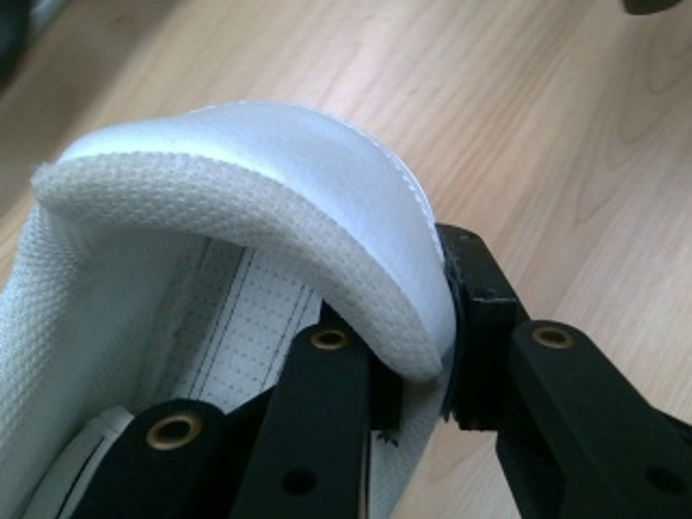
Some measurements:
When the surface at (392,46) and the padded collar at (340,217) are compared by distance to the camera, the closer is the padded collar at (340,217).
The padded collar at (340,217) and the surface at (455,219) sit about 0.14 m from each other.
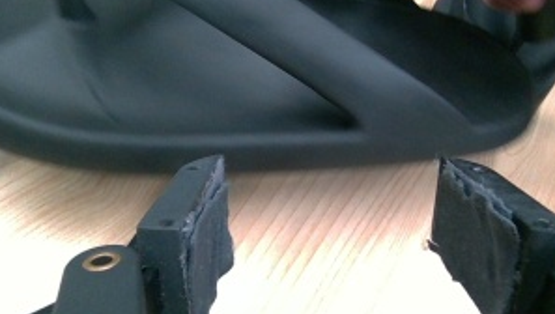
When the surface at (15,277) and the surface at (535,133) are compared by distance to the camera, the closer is the surface at (15,277).
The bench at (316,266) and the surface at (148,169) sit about 0.09 m from each other.
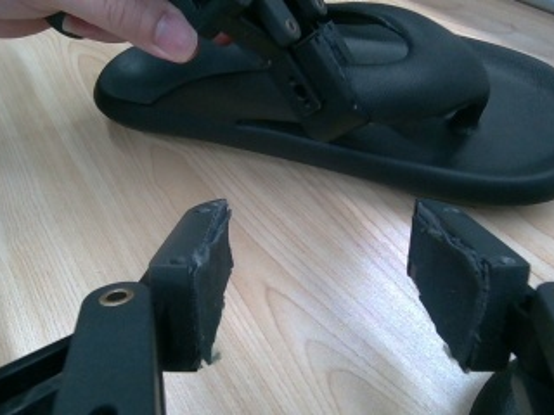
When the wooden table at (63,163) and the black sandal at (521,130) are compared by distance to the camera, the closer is the black sandal.
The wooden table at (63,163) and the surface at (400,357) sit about 0.24 m from each other.
